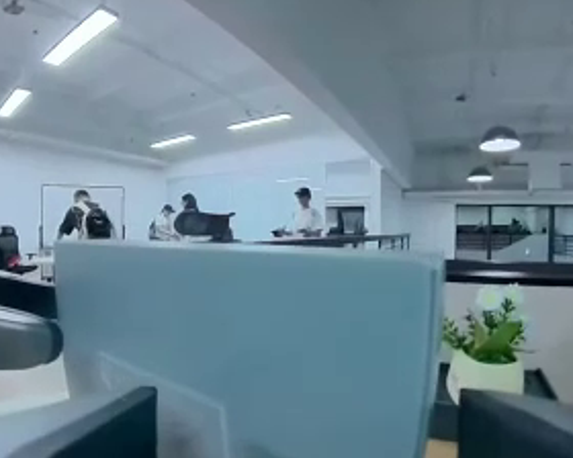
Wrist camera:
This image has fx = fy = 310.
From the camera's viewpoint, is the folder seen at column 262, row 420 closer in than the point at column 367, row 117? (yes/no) Yes
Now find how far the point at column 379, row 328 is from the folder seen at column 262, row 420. About 5 cm
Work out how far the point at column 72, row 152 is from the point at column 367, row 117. About 523 cm
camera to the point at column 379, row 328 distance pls About 7 cm
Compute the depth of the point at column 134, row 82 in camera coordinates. About 403 cm
